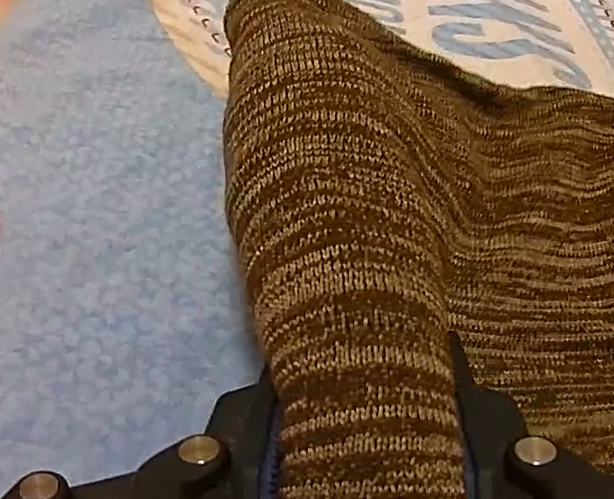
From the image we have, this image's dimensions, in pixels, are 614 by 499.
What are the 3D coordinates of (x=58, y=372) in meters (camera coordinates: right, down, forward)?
(-0.074, 0.037, 0.145)

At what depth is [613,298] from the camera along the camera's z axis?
0.143 m

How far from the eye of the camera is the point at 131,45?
23.1 centimetres

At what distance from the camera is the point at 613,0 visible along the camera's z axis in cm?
35.0

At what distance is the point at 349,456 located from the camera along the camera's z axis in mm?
79

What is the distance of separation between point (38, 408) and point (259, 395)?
0.279 ft

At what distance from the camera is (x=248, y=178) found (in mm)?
119

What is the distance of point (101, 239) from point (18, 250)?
3.0 centimetres

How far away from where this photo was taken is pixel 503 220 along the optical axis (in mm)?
155

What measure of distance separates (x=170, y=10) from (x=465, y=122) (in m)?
0.167

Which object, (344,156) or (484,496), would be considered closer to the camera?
(484,496)

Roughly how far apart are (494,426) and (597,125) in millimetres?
138

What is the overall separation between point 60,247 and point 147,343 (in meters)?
0.047

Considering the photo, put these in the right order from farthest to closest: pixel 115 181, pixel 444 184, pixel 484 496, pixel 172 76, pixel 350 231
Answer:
pixel 172 76
pixel 115 181
pixel 444 184
pixel 350 231
pixel 484 496

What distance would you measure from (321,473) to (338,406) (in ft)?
0.037

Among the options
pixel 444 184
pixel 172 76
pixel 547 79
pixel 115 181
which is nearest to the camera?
pixel 444 184

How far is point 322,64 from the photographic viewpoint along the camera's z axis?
5.15 inches

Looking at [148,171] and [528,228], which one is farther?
[148,171]

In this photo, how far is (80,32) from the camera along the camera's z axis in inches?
9.09

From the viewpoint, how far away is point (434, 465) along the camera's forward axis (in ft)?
0.254

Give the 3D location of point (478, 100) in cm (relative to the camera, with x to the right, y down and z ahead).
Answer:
(6.0, -5.2, 17.9)

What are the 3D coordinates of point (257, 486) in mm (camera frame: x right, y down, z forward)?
(-8, 36, 76)
